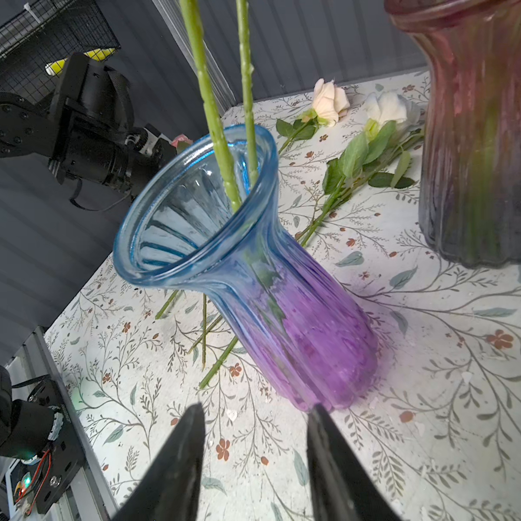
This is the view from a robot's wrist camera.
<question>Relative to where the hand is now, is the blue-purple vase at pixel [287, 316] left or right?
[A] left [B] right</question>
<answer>B</answer>
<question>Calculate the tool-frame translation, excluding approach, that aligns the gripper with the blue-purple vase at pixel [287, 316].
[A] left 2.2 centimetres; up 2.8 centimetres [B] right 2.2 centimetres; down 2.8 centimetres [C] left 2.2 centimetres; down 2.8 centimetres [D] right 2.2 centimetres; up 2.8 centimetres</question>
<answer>B</answer>
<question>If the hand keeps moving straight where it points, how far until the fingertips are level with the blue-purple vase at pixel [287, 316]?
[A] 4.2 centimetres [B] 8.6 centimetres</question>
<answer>B</answer>
